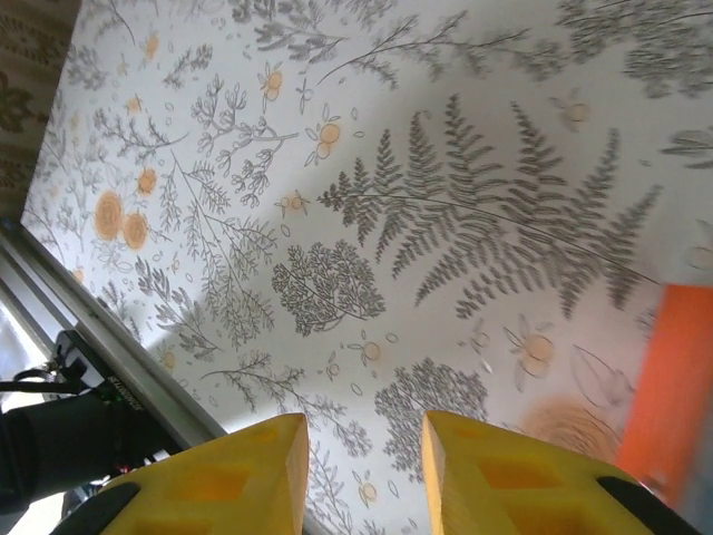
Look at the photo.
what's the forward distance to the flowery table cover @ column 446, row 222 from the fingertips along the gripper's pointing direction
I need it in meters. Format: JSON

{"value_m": 0.128}

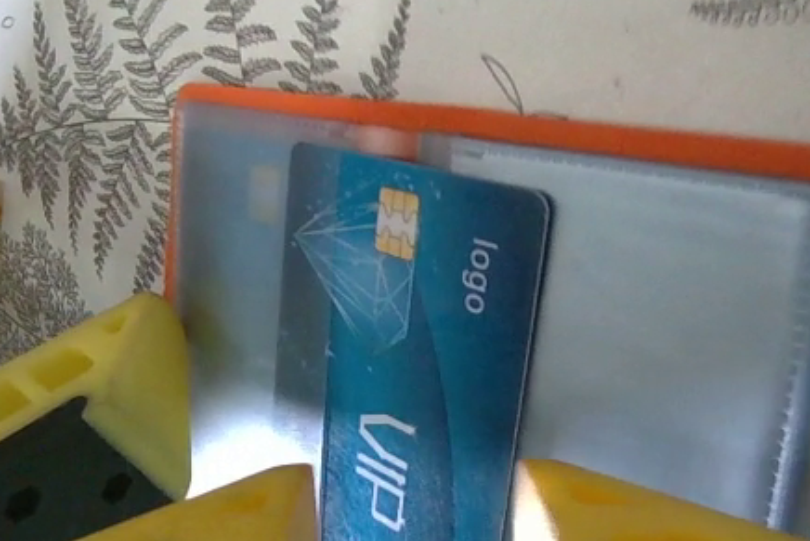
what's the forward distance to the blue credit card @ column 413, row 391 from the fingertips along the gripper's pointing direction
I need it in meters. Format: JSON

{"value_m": 0.032}

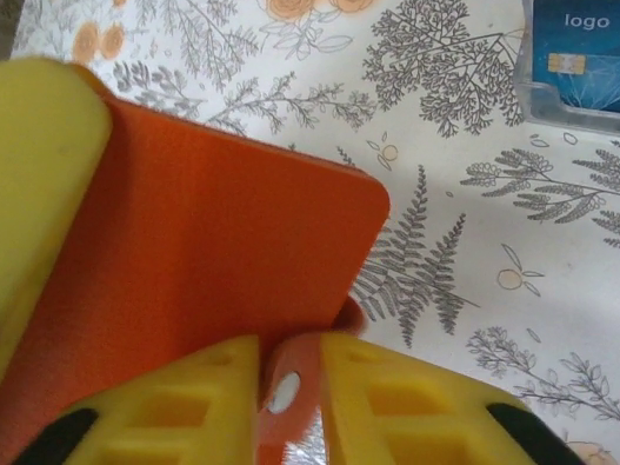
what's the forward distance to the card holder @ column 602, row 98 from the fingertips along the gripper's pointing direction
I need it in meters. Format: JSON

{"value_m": 0.082}

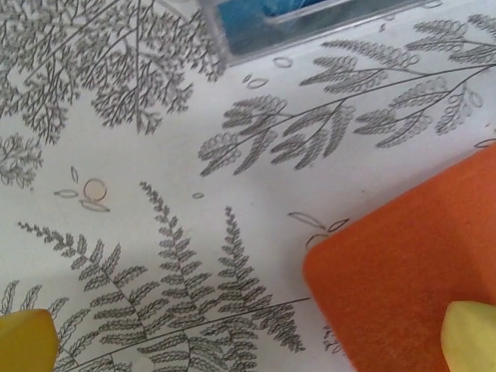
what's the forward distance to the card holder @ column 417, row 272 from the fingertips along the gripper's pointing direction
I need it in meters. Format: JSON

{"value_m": 0.021}

